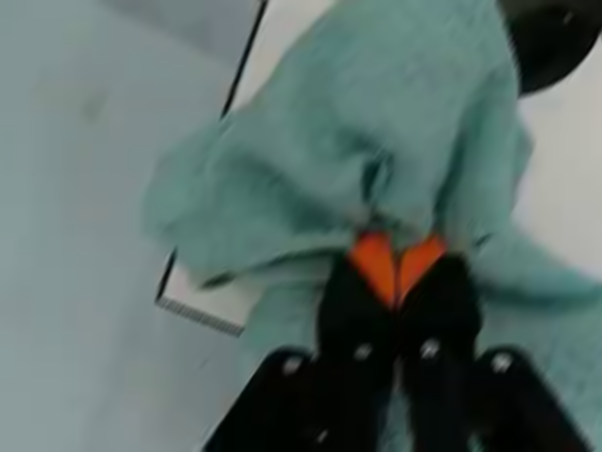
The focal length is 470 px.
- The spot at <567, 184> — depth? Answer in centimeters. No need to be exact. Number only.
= 19
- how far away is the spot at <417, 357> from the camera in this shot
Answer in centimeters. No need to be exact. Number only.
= 13
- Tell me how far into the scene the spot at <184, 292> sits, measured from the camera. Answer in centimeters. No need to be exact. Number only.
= 24
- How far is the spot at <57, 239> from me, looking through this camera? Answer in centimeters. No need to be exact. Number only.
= 114
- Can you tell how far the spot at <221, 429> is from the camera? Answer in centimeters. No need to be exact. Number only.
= 12
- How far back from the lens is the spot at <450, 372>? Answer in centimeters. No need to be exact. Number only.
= 12
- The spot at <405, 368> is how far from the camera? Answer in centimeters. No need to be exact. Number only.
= 13
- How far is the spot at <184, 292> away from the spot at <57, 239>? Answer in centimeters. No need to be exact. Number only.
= 101
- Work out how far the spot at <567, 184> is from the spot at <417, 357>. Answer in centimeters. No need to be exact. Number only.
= 12
